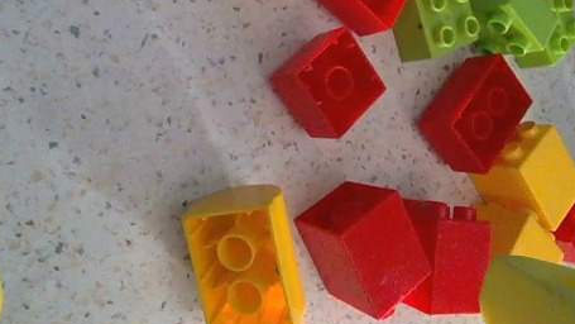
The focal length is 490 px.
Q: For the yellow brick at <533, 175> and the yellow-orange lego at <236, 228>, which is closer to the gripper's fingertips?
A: yellow-orange lego
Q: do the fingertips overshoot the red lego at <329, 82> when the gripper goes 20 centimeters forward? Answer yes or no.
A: yes
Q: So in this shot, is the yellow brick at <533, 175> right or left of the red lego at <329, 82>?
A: right
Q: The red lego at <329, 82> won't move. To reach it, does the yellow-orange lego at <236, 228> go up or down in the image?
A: up
